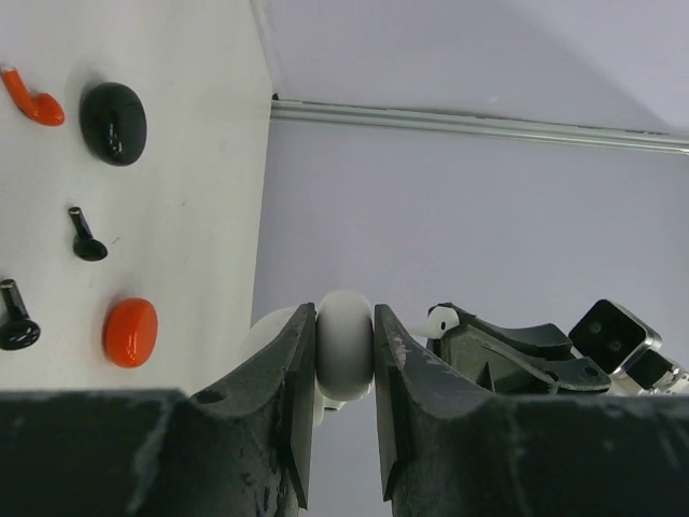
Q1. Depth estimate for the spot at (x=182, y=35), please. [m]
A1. 0.369 m

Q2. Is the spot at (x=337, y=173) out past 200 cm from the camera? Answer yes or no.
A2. no

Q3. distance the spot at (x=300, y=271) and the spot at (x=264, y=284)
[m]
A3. 0.078 m

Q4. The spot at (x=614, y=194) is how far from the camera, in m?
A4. 0.890 m

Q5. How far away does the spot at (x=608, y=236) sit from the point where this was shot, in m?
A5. 0.879 m

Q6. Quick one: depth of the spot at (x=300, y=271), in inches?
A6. 33.5 in

